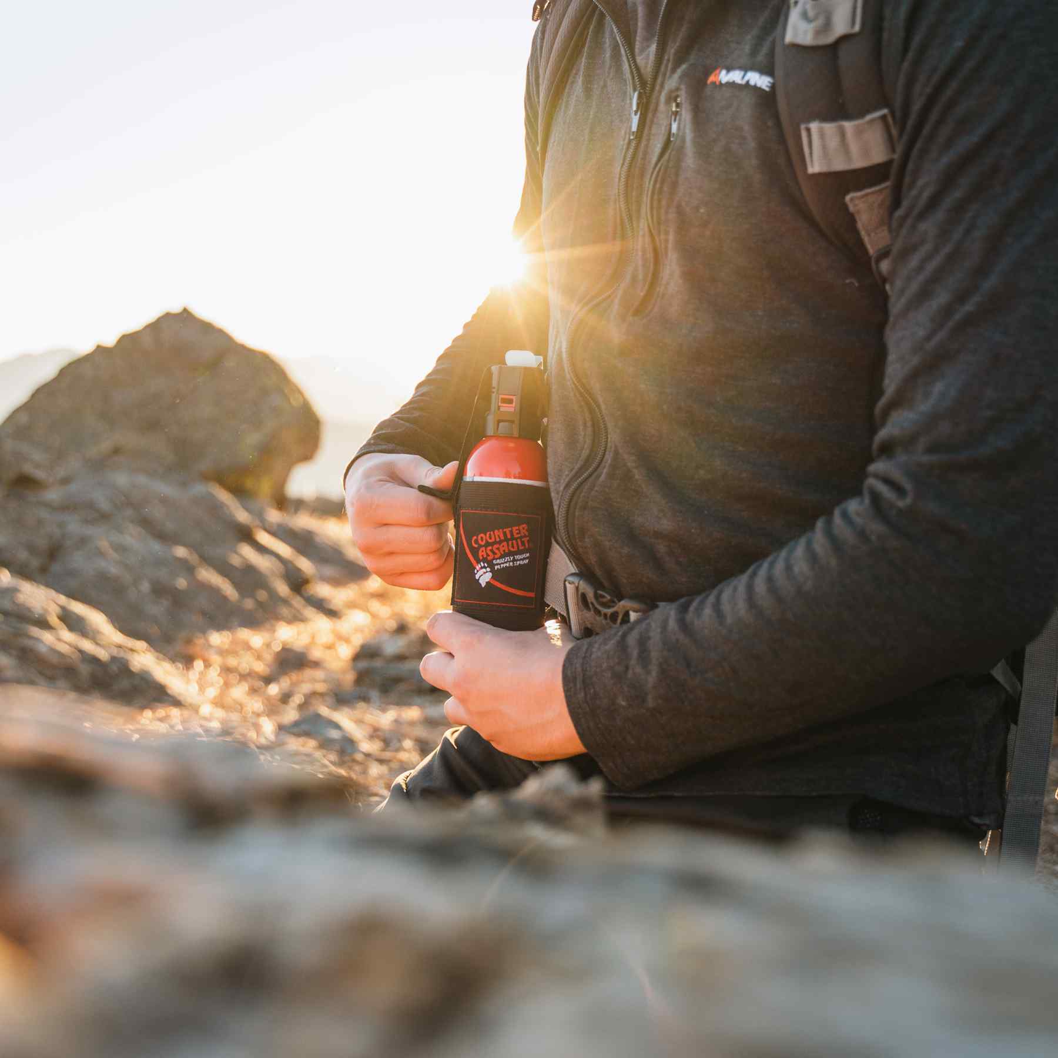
Prompt: Tell me if the spray nozzle would slide into a 3 centimeters opening without touching the sides. (yes/no)
Response: No.

Prompt: Next: overall length of the spray nozzle. A rough figure will do.
Response: I'd guess 7 centimeters.

Prompt: Who's closer to the camera, the bear spray canister or the dark pants?
Response: That would be the dark pants.

Prompt: Check which is bigger: the bear spray canister or the chest pocket zipper seen at [655, 213].
Response: The bear spray canister, by longest dimension.

